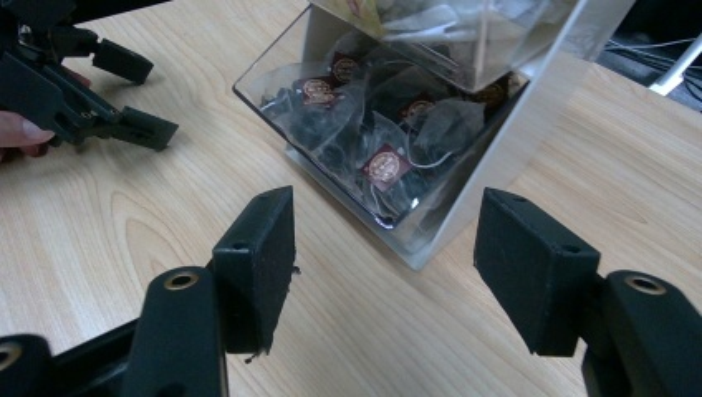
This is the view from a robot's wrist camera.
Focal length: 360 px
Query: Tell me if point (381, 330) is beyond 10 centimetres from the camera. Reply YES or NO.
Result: YES
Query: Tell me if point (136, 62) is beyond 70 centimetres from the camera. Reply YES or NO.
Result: NO
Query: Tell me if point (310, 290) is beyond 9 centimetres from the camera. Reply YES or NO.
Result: YES
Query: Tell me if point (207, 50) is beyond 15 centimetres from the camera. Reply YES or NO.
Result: YES
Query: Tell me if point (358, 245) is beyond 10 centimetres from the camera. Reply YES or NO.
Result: YES
